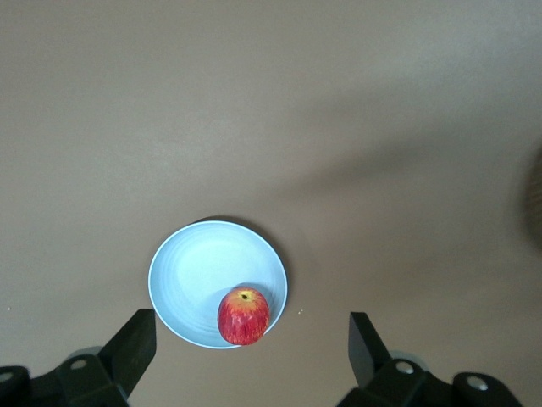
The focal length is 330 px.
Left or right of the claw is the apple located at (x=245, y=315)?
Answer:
left
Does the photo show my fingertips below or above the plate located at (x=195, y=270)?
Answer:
below
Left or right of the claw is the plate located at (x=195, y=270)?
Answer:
left
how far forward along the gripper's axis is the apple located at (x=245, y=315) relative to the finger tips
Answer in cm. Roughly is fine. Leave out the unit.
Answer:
26
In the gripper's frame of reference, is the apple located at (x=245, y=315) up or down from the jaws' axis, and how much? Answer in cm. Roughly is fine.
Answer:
10 down
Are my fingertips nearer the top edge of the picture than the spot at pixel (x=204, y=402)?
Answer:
yes
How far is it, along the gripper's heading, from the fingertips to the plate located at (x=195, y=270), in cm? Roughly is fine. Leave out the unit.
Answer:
31
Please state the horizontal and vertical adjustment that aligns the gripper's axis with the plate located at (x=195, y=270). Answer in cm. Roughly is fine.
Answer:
11 left, 6 down
